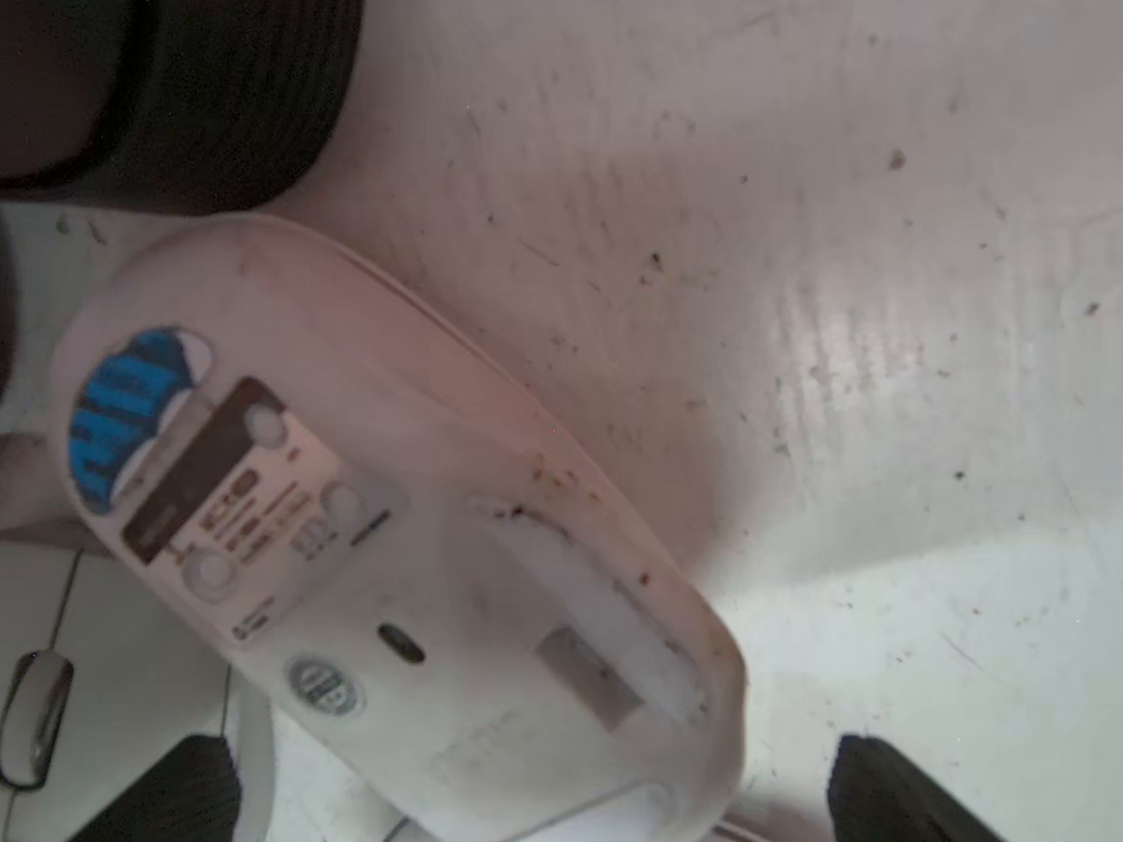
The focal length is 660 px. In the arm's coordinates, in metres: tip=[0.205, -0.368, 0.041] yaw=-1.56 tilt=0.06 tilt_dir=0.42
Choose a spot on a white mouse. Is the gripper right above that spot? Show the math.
White mouse: pixel (312, 465)
Spot straight below the gripper: (530, 776)
Error right in the picture: about -0.024 m
Error up in the picture: about 0.047 m
Picture right, in the arm's axes = (cos(yaw), sin(yaw)) = (cos(-1.56), sin(-1.56)) = (0.011, -1.000)
Picture up, in the arm's axes = (-sin(yaw), cos(yaw)) = (1.000, 0.011)
Move = error right * picture right + error up * picture up = -0.024 * (0.011, -1.000) + 0.047 * (1.000, 0.011) = (0.047, 0.025) m
New position = tip + move = (0.205, -0.368) + (0.047, 0.025) = (0.252, -0.343) m
Distance to move = sqrt(0.047^2 + 0.025^2) = 0.053 m
Lined up (within 0.02 m)? 0.053 >= 0.02, so no
